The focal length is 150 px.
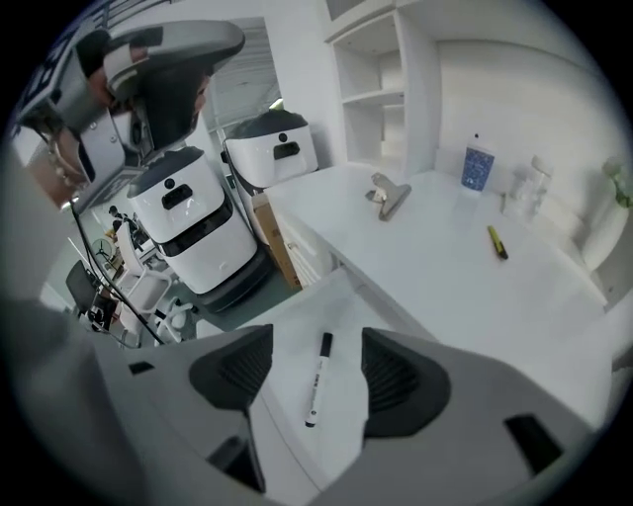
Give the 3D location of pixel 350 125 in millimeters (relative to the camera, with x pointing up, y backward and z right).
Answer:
(502, -464, 125)

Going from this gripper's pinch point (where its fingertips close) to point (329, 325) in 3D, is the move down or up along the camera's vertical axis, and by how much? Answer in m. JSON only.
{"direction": "down", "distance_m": 0.077}

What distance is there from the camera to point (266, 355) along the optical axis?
0.272 ft

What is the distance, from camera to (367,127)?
0.502m

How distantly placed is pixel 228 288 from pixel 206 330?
35.06 inches

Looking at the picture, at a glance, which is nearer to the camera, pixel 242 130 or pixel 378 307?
pixel 378 307

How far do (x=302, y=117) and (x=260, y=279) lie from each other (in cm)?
116.3

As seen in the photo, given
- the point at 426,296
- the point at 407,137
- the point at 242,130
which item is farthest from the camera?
the point at 242,130

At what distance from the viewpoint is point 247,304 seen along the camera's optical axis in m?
1.005

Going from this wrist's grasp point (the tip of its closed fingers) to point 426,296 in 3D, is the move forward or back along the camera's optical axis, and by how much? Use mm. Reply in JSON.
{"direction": "forward", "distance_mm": 27}

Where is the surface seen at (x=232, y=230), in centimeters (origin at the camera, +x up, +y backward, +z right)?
(15.0, -87.5, -55.1)

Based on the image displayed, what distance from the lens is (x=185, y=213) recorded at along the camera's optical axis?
624mm

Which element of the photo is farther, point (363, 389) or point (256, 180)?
point (256, 180)

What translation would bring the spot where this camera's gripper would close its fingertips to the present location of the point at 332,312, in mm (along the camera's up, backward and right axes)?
(-59, -164, 34)

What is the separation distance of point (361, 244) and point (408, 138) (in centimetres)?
37.2

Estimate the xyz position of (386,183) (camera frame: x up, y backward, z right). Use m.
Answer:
(0.145, -0.273, 0.139)

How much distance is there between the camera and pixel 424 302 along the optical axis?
0.130 meters

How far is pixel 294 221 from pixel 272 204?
180 mm

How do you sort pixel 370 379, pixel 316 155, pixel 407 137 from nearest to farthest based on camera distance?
1. pixel 370 379
2. pixel 407 137
3. pixel 316 155

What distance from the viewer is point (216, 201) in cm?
73.6

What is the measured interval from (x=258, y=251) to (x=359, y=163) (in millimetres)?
908

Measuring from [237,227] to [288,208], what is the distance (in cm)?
74.6

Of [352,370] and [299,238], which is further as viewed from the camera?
[299,238]

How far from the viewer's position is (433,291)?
5.37 inches

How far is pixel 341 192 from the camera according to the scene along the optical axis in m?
0.349

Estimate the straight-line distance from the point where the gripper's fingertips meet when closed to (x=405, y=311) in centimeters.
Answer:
9.7

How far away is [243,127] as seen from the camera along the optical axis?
614mm
